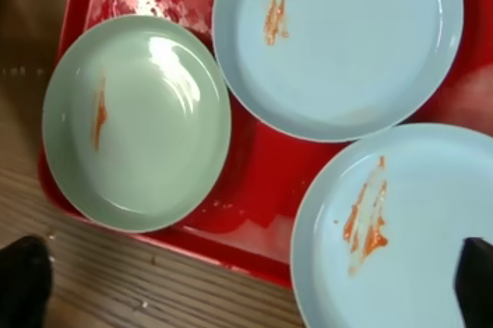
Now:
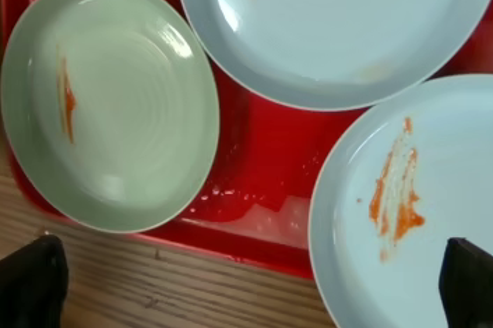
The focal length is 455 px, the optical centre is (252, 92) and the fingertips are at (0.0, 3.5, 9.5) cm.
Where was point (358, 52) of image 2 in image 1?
[347, 98]
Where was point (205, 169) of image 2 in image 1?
[210, 183]
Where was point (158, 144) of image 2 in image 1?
[172, 160]
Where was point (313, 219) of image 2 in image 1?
[296, 237]
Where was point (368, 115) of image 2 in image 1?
[349, 149]
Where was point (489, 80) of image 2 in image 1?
[447, 129]
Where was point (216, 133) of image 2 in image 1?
[224, 153]
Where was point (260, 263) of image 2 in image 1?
[246, 271]
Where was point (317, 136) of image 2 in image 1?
[306, 165]
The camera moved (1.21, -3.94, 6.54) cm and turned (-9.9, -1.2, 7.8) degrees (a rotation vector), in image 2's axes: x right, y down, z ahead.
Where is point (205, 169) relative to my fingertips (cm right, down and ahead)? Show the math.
In image 1: (210, 183)
Lens distortion: small
With the camera's turn undone = (210, 183) rotated by (9.9, 1.2, -7.8) degrees = (228, 107)
Disparity in y = 107 - 169 = -62 px
Pixels from centre = 107 - 92 = 15 px
Depth = (focal length * move down - pixels from centre * move ahead) / disparity = (455 * (-3.94) - 15 * 6.54) / (-62) = (-1792.7 - 98.1) / (-62) = -1890.8 / (-62) = 30.5 cm
Right of the camera = (x - centre x) * depth / focal length = (205 - 252) * 30.5 / 455 = -3.2 cm
Down from the camera = (y - centre y) * depth / focal length = (169 - 92) * 30.5 / 455 = 5.2 cm
Offset = (right, down, depth) - fingertips = (-3.2, 5.2, 30.5) - (0.0, 3.5, 9.5) = (-3.2, 1.7, 21.0) cm
If I closed now, would that point be between the fingertips? no
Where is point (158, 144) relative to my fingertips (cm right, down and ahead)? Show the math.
In image 1: (172, 160)
Lens distortion: small
With the camera's turn undone = (172, 160) rotated by (9.9, 1.2, -7.8) degrees = (187, 90)
Disparity in y = 90 - 144 = -54 px
Pixels from centre = 90 - 92 = -2 px
Depth = (focal length * move down - pixels from centre * move ahead) / disparity = (455 * (-3.94) - (-2) * 6.54) / (-54) = (-1792.7 - (-13.08)) / (-54) = -1779.62 / (-54) = 33.0 cm
Right of the camera = (x - centre x) * depth / focal length = (158 - 252) * 33.0 / 455 = -6.8 cm
Down from the camera = (y - centre y) * depth / focal length = (144 - 92) * 33.0 / 455 = 3.8 cm
Offset = (right, down, depth) - fingertips = (-6.8, 3.8, 33.0) - (0.0, 3.5, 9.5) = (-6.8, 0.3, 23.5) cm
If I closed now, would that point be between the fingertips? no
